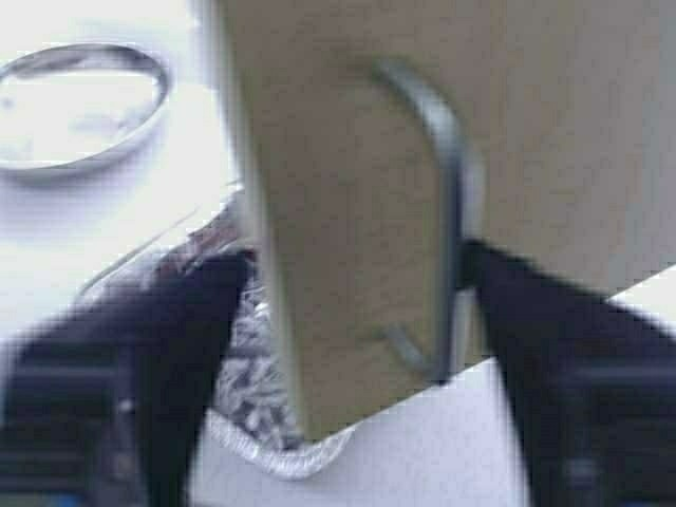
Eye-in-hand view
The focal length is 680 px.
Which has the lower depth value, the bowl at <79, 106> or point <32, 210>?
point <32, 210>

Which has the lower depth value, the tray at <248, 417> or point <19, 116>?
tray at <248, 417>

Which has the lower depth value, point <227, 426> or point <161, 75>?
point <227, 426>

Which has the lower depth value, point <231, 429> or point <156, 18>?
point <231, 429>

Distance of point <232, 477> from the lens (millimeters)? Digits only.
532

